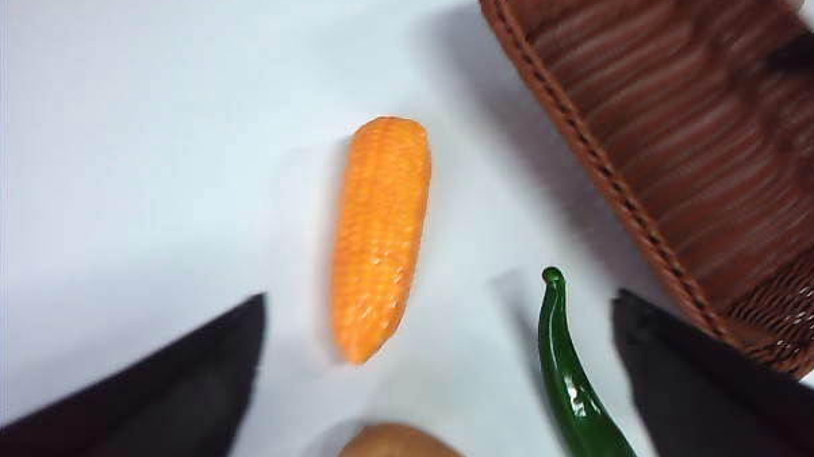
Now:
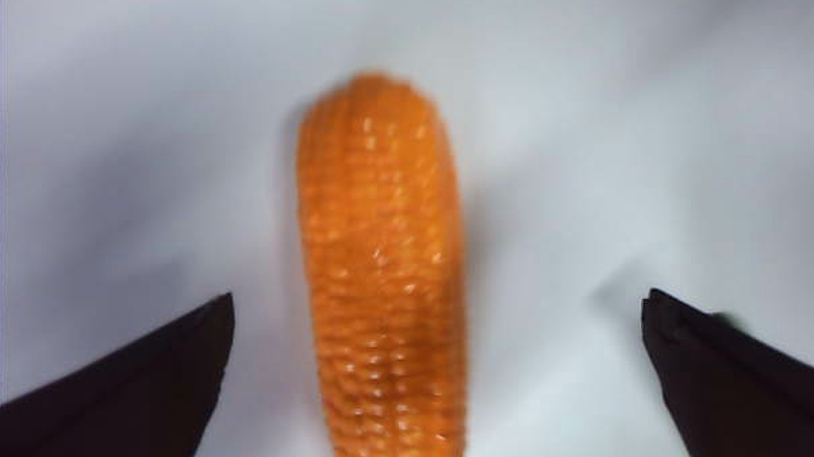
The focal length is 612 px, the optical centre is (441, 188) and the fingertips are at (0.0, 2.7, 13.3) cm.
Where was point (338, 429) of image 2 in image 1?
[341, 272]
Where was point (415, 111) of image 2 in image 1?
[419, 132]
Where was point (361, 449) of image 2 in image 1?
[354, 278]
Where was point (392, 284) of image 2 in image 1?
[391, 202]
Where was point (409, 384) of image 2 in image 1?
[388, 251]
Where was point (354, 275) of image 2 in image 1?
[372, 194]
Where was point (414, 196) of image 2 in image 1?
[412, 167]
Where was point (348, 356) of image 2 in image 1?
[358, 232]
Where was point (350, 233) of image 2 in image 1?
[375, 174]
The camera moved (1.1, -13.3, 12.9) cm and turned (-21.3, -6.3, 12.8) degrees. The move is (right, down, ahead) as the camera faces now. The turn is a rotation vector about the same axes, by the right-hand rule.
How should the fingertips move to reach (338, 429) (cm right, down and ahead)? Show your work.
Same point in image 1: (341, 272)
Lens distortion: small
Corrected for the turn = (341, 272) rotated by (21.3, 6.3, -12.8) degrees = (404, 56)
Parallax in y = 56 - 429 = -373 px
Pixels from centre = 56 - 188 = -132 px
Depth = (focal length · move down - pixels from centre · move ahead) / parallax = (612 · (-13.3) - (-132) · 12.9) / (-373) = (-8139.6 - (-1702.8)) / (-373) = -6436.8 / (-373) = 17.3 cm
Right of the camera = (x - centre x) · depth / focal length = (338 - 441) · 17.3 / 612 = -2.9 cm
Down from the camera = (y - centre y) · depth / focal length = (429 - 188) · 17.3 / 612 = 6.8 cm
From the fingertips = (right, down, depth) - fingertips = (-2.9, 6.8, 17.3) - (0.0, 2.7, 13.3) = (-2.9, 4.1, 4.0) cm
Is that point where the fingertips would close? no
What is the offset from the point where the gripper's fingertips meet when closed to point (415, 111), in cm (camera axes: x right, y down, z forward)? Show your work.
Same point in image 1: (419, 132)
Lens distortion: small
Corrected for the turn = (419, 132) rotated by (21.3, 6.3, -12.8) degrees = (447, -116)
Parallax in y = -116 - 111 = -227 px
Pixels from centre = -116 - 188 = -304 px
Depth = (focal length · move down - pixels from centre · move ahead) / parallax = (612 · (-13.3) - (-304) · 12.9) / (-227) = (-8139.6 - (-3921.6)) / (-227) = -4218 / (-227) = 18.6 cm
Right of the camera = (x - centre x) · depth / focal length = (415 - 441) · 18.6 / 612 = -0.8 cm
Down from the camera = (y - centre y) · depth / focal length = (111 - 188) · 18.6 / 612 = -2.3 cm
From the fingertips = (right, down, depth) - fingertips = (-0.8, -2.3, 18.6) - (0.0, 2.7, 13.3) = (-0.8, -5.0, 5.3) cm
Is that point where the fingertips would close? no
